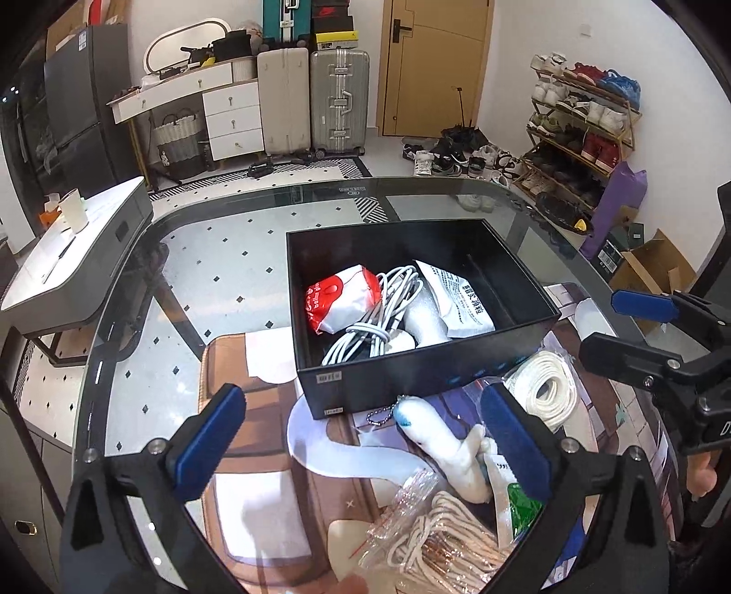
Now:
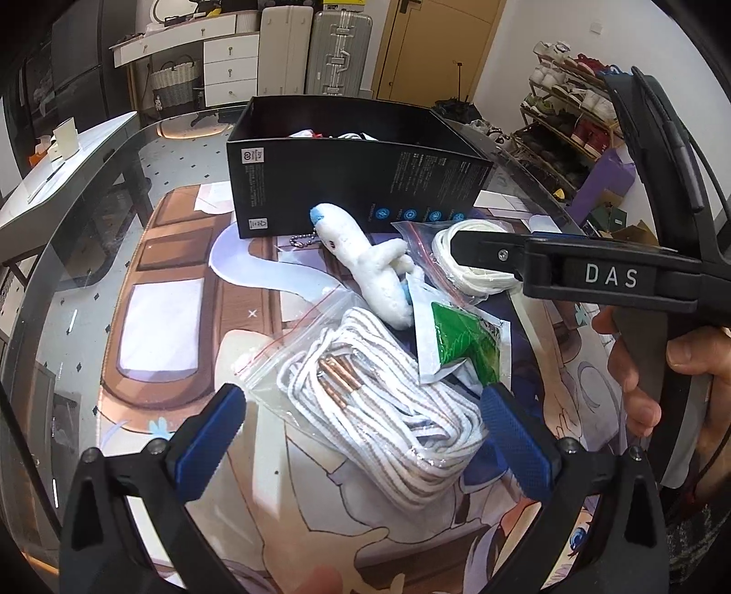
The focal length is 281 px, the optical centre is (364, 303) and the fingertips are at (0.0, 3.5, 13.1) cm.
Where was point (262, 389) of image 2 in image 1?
[375, 568]
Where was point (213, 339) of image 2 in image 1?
[319, 530]
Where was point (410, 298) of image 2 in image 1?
[489, 481]
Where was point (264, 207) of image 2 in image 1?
[340, 400]
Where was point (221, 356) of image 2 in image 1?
[331, 544]
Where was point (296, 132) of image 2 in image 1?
[343, 271]
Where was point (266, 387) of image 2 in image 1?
[379, 566]
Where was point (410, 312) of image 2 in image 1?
[491, 495]
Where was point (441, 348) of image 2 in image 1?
[514, 525]
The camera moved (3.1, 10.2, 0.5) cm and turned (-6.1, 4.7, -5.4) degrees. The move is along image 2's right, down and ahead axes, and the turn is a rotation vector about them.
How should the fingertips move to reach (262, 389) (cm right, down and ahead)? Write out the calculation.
In image 1: (375, 568)
Lens distortion: too large to triangulate
Depth ≈ 12.5 cm
Right of the camera ≈ -4.9 cm
Down from the camera ≈ 4.2 cm
Offset = (right, down, depth) - fingertips = (-4.9, 4.2, 12.5) - (0.0, 3.5, 13.1) = (-4.9, 0.7, -0.6) cm
Is that point where the fingertips would close? maybe
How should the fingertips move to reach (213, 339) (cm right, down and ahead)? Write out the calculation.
In image 1: (319, 530)
Lens distortion: too large to triangulate
Depth ≈ 13.6 cm
Right of the camera ≈ -8.2 cm
Down from the camera ≈ 1.9 cm
Offset = (right, down, depth) - fingertips = (-8.2, 1.9, 13.6) - (0.0, 3.5, 13.1) = (-8.2, -1.6, 0.5) cm
Is that point where the fingertips would close? no
